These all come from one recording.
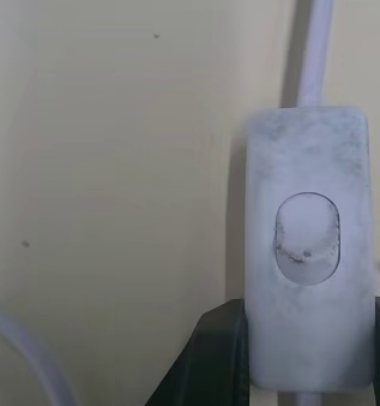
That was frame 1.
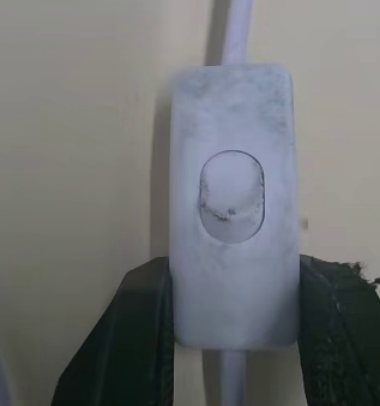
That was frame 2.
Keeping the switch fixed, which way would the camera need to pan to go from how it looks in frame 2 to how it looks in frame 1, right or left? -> left
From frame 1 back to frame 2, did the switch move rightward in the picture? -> no
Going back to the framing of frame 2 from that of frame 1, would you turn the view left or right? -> right
